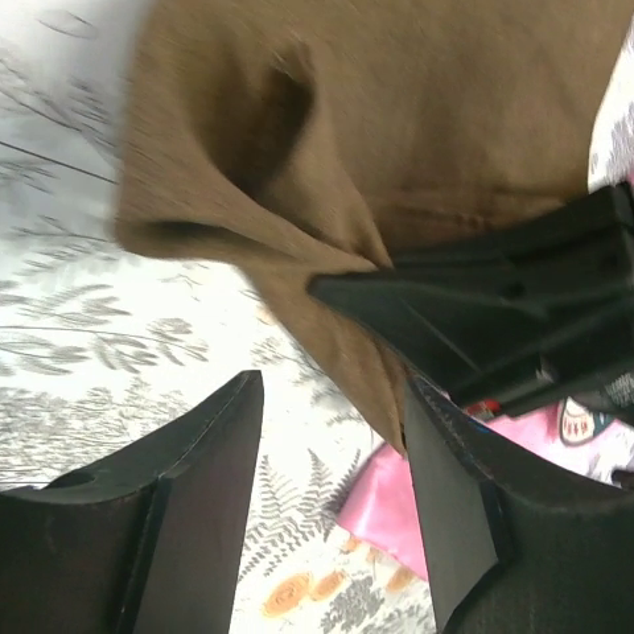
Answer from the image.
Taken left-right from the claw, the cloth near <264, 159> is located 2.3 cm left.
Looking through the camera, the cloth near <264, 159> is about 17.8 cm away.
